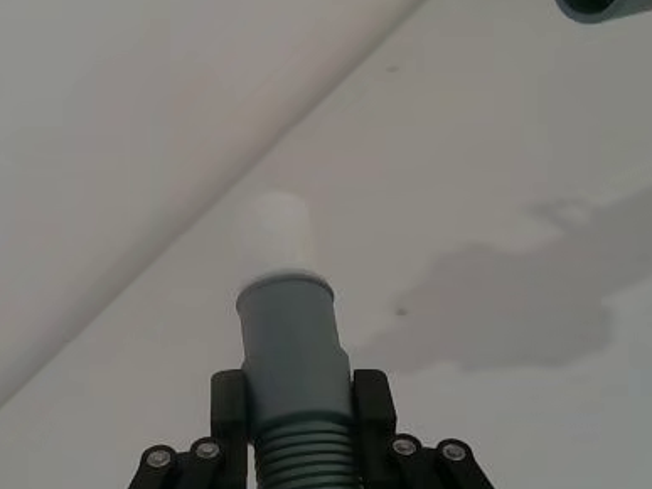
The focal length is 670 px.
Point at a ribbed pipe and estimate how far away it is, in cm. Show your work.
Pixel: (292, 356)
Endpoints: (250, 410), (350, 397)
Span in the image = sqrt((350 - 250)^2 + (410 - 397)^2) = 101 px
Real span: about 2.4 cm
Depth = focal length * real span / span in the image = 670 * 2.4 / 101 = 15.9 cm
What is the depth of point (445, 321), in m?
0.346
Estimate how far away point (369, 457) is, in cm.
14.5
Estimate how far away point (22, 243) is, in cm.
36.0
